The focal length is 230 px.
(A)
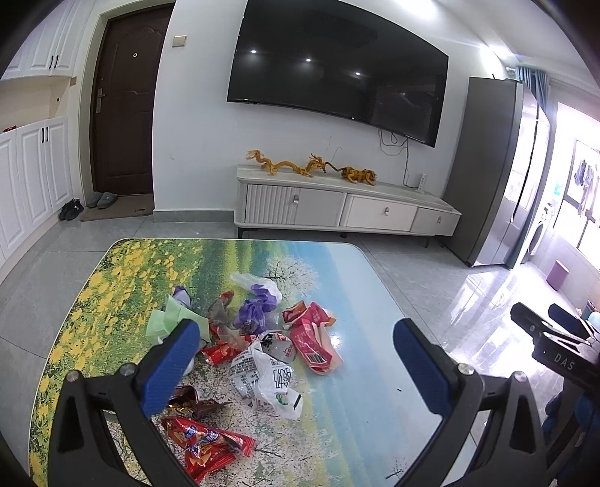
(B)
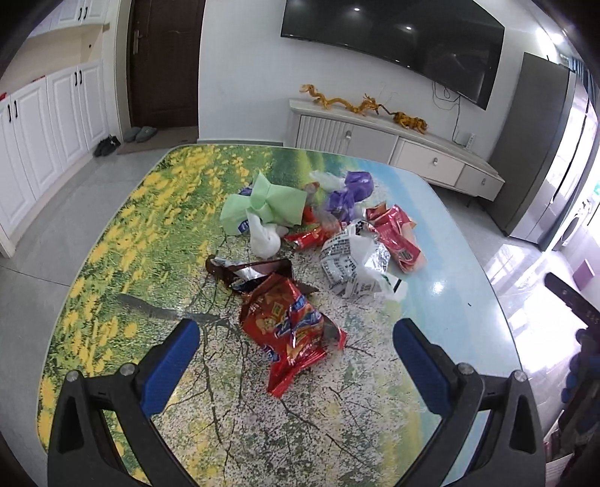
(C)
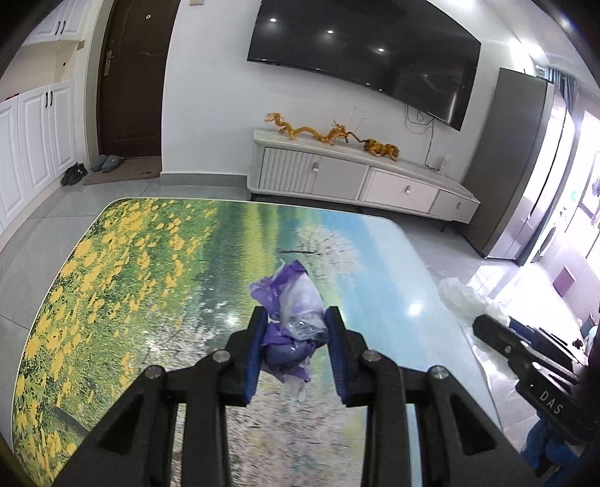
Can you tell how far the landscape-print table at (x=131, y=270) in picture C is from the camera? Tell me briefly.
0.236 m or so.
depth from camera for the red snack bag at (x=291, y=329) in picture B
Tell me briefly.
Roughly 0.153 m from the viewpoint.
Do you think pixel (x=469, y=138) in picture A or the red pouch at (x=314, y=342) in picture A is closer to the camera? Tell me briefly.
The red pouch at (x=314, y=342) in picture A is the nearer one.
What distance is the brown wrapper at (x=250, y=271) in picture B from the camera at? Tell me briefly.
I'd estimate 0.187 m.
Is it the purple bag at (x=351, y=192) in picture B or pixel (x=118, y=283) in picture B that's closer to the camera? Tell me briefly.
It's pixel (x=118, y=283) in picture B.
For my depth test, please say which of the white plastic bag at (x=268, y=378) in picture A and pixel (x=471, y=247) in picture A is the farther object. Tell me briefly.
Probably pixel (x=471, y=247) in picture A.
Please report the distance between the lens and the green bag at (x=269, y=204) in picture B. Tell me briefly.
Its depth is about 0.244 m.
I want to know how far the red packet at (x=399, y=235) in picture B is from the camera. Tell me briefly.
Roughly 0.262 m from the viewpoint.
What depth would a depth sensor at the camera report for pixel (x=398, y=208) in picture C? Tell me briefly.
Estimated at 1.416 m.
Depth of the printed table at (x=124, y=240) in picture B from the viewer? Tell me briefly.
Maybe 0.235 m.
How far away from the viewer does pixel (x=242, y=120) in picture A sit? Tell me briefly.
Roughly 1.214 m.
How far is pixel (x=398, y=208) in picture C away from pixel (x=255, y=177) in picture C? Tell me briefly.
Roughly 0.939 m.
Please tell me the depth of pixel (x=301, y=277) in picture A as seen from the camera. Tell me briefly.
Close to 0.421 m.
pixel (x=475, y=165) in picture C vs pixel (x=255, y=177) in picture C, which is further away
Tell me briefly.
Probably pixel (x=475, y=165) in picture C.
